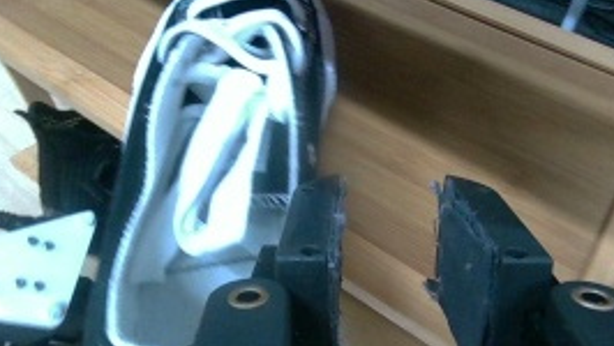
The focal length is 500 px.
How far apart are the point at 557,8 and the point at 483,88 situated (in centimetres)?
179.2

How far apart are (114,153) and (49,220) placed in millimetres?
115

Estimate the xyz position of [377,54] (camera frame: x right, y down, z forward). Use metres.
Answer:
(0.042, -0.069, 0.296)

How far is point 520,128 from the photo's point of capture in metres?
0.256

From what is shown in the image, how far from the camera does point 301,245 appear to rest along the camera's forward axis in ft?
0.257

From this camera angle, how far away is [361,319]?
1.241 ft

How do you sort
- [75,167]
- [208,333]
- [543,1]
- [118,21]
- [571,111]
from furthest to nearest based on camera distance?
[543,1] → [75,167] → [118,21] → [571,111] → [208,333]

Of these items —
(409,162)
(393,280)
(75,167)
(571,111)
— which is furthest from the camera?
(75,167)

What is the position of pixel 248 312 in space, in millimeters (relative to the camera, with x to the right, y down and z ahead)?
(-8, 19, 67)

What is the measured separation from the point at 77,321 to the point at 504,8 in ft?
1.003

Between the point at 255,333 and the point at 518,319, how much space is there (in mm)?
41

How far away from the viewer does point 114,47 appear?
29.7 cm

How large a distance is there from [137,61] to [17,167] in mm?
265

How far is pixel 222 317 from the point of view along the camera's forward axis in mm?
66

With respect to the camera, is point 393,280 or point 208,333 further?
point 393,280

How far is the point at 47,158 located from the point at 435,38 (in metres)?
0.269

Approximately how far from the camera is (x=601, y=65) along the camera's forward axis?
0.288 meters

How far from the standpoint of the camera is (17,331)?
0.223 m

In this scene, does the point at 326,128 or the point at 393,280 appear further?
the point at 326,128

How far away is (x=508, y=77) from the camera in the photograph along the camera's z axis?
283 millimetres

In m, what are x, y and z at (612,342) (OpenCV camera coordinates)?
(0.037, 0.021, 0.057)

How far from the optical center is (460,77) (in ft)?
0.928

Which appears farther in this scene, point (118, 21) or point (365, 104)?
point (118, 21)
